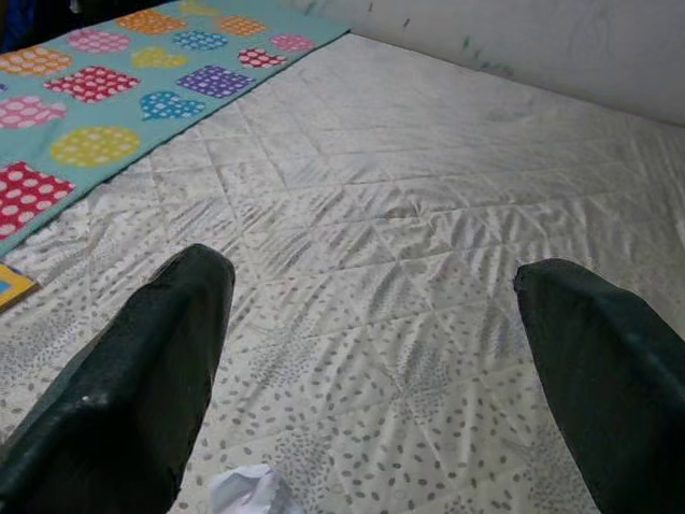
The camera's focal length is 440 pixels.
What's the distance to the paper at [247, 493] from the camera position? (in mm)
356
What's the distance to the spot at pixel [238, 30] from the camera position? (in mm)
1222
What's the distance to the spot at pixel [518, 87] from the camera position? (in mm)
1245
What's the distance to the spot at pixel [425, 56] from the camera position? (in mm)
1321
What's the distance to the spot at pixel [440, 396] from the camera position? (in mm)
485
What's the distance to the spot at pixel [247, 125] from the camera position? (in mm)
868
